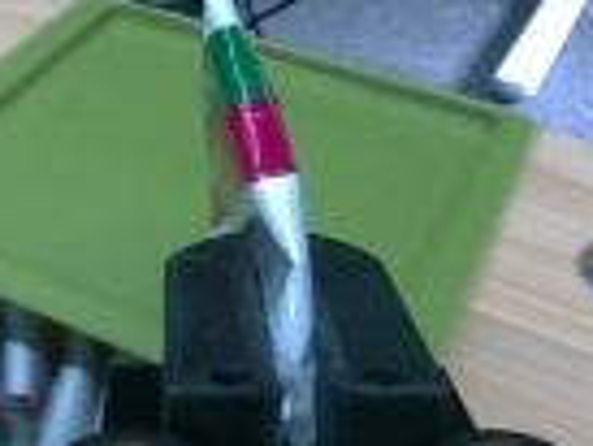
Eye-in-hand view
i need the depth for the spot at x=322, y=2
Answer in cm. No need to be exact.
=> That's 186 centimetres.
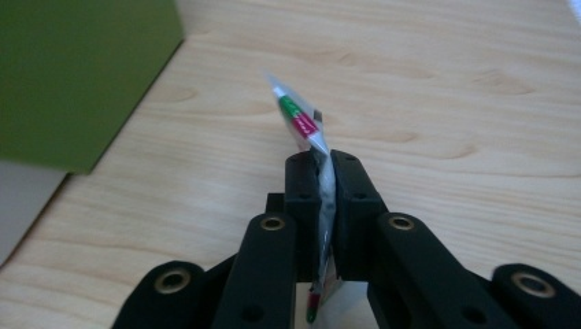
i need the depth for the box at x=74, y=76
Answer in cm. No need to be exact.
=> That's 13 centimetres.
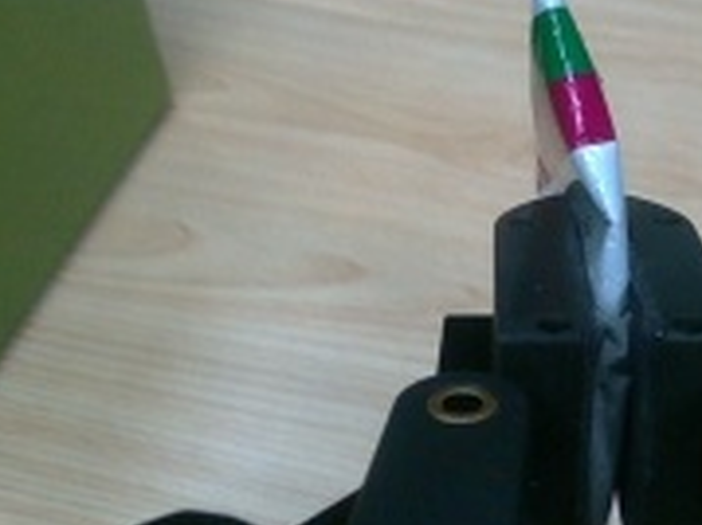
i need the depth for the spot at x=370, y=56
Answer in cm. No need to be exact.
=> That's 30 centimetres.
